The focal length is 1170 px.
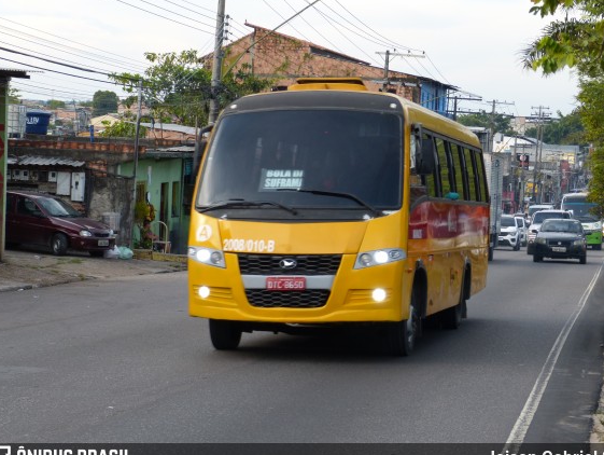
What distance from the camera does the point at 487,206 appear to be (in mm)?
19531

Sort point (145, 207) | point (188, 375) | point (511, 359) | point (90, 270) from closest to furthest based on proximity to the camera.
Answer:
1. point (188, 375)
2. point (511, 359)
3. point (90, 270)
4. point (145, 207)

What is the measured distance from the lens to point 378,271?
1211 cm

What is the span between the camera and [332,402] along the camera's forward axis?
9.96 metres

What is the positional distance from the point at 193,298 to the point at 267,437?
4.38m

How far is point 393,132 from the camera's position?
42.4 ft

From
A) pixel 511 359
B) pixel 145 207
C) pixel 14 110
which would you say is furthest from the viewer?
pixel 14 110

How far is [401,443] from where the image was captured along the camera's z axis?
8.32 m

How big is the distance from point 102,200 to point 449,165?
869 inches

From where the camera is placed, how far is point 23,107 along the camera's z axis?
2413 inches

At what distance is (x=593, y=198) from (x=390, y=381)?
30.9 ft

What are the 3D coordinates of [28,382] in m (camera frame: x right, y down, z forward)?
(-2.46, 1.39, 10.56)

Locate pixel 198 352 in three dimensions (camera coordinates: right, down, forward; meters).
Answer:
(-1.17, 1.40, 13.21)

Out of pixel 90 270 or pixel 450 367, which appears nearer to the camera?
pixel 450 367

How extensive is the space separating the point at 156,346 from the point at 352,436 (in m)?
5.57

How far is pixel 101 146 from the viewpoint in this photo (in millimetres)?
39297

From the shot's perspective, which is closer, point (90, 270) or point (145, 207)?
point (90, 270)

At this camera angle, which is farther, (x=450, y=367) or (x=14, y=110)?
(x=14, y=110)

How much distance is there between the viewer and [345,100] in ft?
43.2

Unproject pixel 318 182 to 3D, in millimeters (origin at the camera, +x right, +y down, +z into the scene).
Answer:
(173, -480, 12542)

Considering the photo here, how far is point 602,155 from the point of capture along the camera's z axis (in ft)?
63.0

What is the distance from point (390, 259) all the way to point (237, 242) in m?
1.61

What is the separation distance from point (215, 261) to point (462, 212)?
17.6ft
